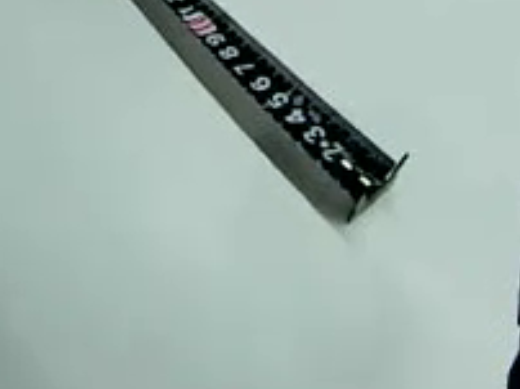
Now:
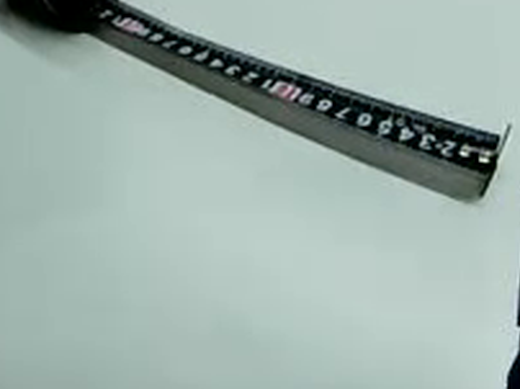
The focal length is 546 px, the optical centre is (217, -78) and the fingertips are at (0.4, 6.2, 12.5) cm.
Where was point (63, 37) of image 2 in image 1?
out of view
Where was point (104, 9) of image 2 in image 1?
out of view
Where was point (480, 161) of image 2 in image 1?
[360, 180]
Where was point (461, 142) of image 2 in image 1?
[349, 151]
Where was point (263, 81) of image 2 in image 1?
[185, 6]
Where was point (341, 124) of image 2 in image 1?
[235, 81]
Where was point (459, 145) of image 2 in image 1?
[345, 153]
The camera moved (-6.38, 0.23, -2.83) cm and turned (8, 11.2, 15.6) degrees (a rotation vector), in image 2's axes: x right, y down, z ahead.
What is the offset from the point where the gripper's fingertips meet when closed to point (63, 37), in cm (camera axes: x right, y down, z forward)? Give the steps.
Match in image 1: out of view, so can't triangulate
Estimated depth ~ 30.6 cm
Right of the camera ~ -9.1 cm
Down from the camera ~ 6.8 cm
From the fingertips = (right, down, depth) - fingertips = (-9.1, 6.8, 30.6) - (0.4, 6.2, 12.5) = (-9.5, 0.6, 18.1) cm
Would the fingertips close on that exact spot? no
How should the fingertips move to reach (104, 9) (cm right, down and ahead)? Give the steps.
Match in image 1: out of view, so can't triangulate
Estimated depth ~ 31.0 cm
Right of the camera ~ -6.6 cm
Down from the camera ~ 5.1 cm
From the fingertips = (right, down, depth) - fingertips = (-6.6, 5.1, 31.0) - (0.4, 6.2, 12.5) = (-7.0, -1.1, 18.5) cm
Would the fingertips close on that exact spot? no
